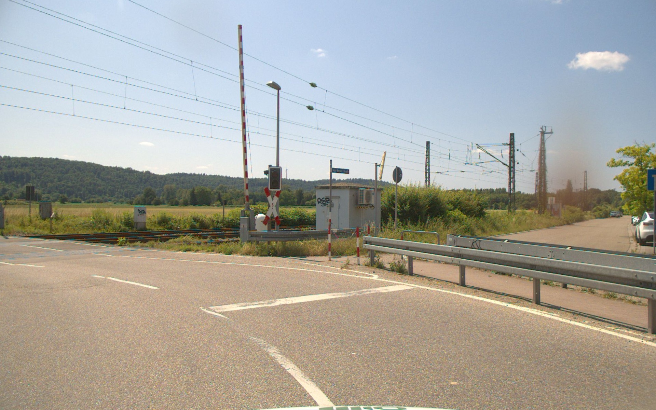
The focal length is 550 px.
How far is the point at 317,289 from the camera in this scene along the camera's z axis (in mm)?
10047

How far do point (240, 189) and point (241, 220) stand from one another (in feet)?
86.5

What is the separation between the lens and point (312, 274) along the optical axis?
1241cm

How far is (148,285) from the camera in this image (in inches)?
418

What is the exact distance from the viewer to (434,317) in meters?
7.47

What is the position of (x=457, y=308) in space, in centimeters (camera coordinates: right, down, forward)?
(184, 150, 816)

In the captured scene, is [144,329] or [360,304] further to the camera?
[360,304]

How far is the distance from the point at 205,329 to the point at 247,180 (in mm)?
12723

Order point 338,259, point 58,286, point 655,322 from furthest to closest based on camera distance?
point 338,259 > point 58,286 > point 655,322

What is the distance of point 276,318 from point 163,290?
3.49 m

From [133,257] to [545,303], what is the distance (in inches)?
531

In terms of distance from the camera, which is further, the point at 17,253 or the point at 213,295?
the point at 17,253

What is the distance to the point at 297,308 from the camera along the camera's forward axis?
830cm

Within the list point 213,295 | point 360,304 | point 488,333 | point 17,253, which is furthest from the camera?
point 17,253

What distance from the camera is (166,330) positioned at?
674cm

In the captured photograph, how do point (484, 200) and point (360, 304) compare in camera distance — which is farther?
point (484, 200)

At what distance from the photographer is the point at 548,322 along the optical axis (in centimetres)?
718

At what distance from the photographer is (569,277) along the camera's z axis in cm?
770

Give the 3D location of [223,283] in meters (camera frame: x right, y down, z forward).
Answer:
(-2.19, 1.55, 10.99)

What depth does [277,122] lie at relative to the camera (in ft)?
64.4

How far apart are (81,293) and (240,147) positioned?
9.94 metres

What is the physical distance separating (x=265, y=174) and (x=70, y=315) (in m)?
11.3

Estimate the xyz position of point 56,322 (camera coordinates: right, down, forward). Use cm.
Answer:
(-362, 151, 721)
